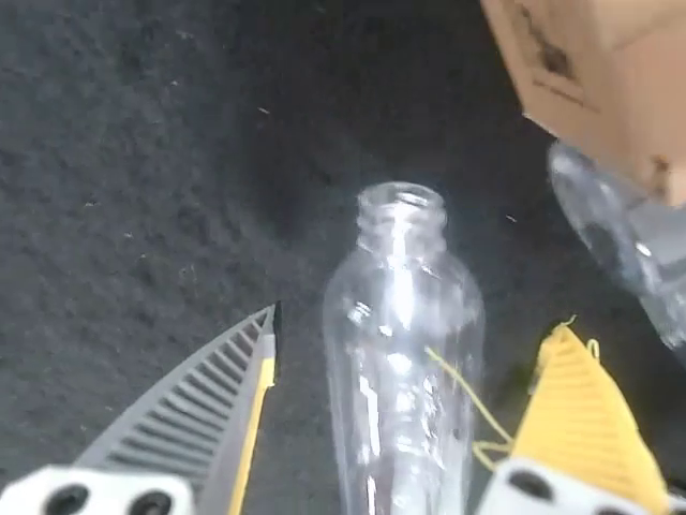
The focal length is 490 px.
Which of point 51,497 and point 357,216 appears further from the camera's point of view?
point 357,216

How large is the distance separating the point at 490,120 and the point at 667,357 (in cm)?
10.9

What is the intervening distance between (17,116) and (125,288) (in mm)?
51

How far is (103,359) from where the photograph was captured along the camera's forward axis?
15.2 centimetres

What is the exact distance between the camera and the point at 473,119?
12.4 cm

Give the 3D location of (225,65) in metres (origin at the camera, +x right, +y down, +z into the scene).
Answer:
(-0.025, -0.044, 0.115)

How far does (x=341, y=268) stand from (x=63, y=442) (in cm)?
11.5

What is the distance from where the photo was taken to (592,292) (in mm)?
151

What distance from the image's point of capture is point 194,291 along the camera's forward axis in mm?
142

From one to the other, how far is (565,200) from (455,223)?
0.029 meters

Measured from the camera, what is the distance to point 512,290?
14.9 cm

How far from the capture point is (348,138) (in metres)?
0.125

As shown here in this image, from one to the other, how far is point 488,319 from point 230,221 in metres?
0.084

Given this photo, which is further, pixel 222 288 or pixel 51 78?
pixel 222 288

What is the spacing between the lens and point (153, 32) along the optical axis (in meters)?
0.112

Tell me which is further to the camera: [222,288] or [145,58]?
[222,288]

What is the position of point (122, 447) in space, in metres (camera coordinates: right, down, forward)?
(-0.034, 0.032, 0.081)

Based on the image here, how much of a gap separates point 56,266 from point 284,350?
0.229 ft

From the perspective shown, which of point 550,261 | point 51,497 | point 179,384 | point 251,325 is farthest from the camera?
point 550,261

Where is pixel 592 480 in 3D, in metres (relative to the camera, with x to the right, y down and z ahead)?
(0.042, 0.037, 0.079)

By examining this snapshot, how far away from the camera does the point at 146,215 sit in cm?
13.1

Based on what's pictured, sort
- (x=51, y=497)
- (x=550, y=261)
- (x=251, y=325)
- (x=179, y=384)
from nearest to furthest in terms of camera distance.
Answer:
(x=51, y=497) → (x=179, y=384) → (x=251, y=325) → (x=550, y=261)

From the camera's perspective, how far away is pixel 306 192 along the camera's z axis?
0.429ft
